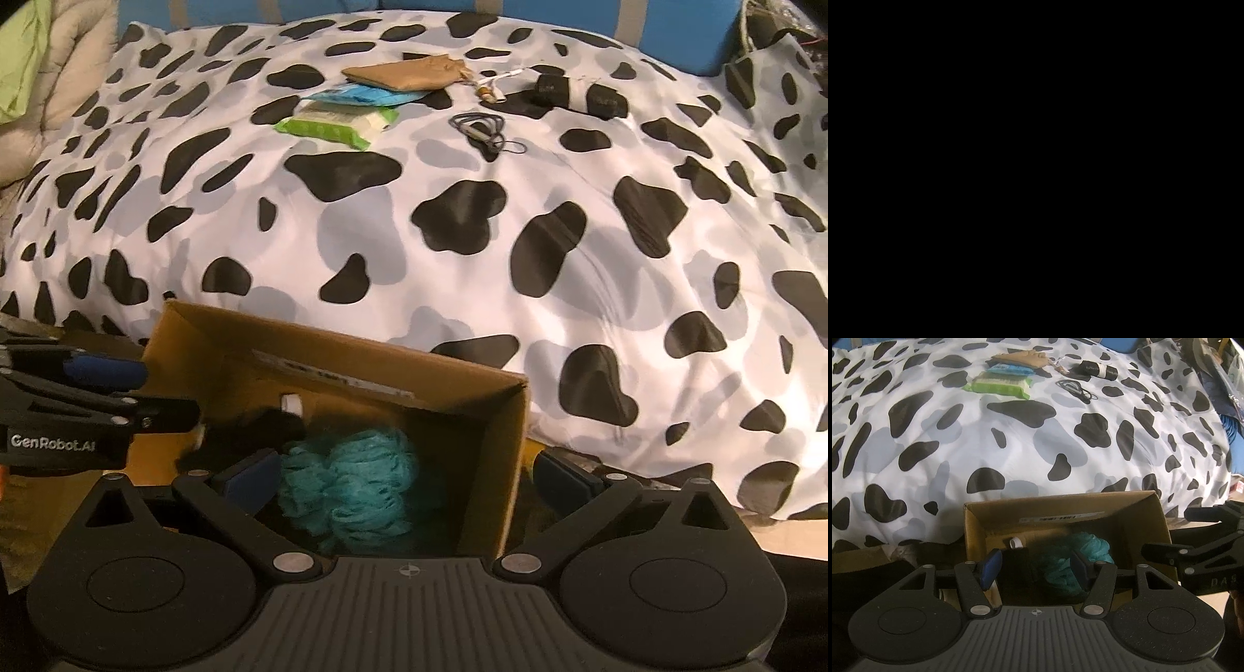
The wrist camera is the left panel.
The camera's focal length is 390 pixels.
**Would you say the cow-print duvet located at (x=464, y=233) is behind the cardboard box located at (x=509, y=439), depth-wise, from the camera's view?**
yes

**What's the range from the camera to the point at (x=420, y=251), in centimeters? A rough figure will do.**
26 cm from the camera.

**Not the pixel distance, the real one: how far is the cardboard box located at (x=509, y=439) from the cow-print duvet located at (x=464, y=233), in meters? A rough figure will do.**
It's about 0.14 m.

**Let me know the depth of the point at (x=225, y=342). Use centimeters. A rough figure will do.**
Estimated at 29 cm.

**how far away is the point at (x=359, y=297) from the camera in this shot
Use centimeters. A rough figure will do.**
About 27 cm.

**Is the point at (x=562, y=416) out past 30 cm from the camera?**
no

